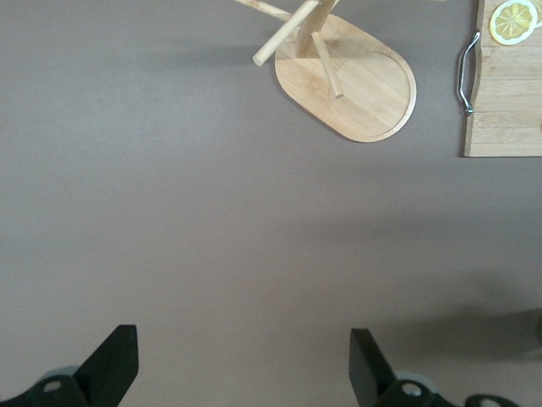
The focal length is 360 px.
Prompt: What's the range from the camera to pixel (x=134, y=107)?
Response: 54.2 centimeters.

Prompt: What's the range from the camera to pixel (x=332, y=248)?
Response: 58.2 centimeters.

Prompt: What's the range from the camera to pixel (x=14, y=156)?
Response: 55.3 centimeters.

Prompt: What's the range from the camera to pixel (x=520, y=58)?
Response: 51.9 centimeters.

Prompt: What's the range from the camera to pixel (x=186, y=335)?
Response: 60.7 centimeters.

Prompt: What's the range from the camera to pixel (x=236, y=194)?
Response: 56.6 centimeters.

